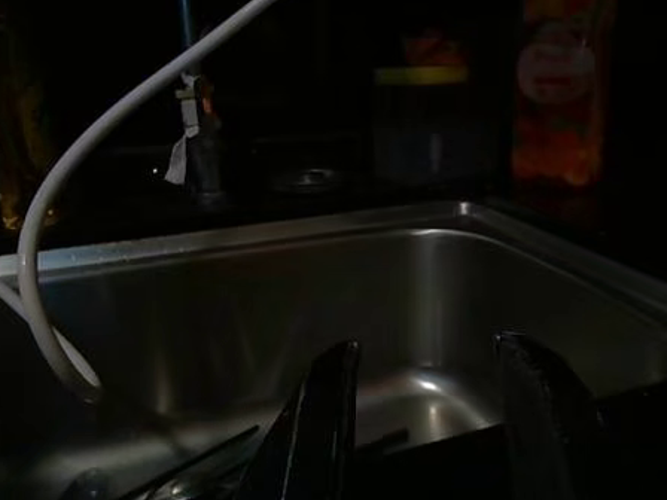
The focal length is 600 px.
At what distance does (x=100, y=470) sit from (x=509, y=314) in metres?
0.373

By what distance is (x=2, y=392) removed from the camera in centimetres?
48.1

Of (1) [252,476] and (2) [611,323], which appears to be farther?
(2) [611,323]

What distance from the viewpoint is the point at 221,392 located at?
1.824ft

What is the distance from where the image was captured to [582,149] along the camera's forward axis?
1.927ft

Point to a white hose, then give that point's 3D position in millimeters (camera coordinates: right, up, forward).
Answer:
[124, 104], at (-142, 99, 426)

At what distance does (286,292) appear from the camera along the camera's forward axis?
54.4 cm

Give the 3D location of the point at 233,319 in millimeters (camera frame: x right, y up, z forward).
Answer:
(-87, -61, 537)

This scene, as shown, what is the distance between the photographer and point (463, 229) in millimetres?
543

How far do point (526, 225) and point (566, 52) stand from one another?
0.607 ft

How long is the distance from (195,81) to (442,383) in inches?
14.06

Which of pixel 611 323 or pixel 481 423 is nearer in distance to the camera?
pixel 611 323

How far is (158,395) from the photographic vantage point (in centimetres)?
53.9

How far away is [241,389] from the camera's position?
1.842ft

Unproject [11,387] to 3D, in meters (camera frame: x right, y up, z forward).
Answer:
(-0.250, -0.107, 0.485)

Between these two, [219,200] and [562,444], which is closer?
[562,444]

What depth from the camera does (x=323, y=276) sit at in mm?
549

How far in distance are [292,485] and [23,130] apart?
1.732ft
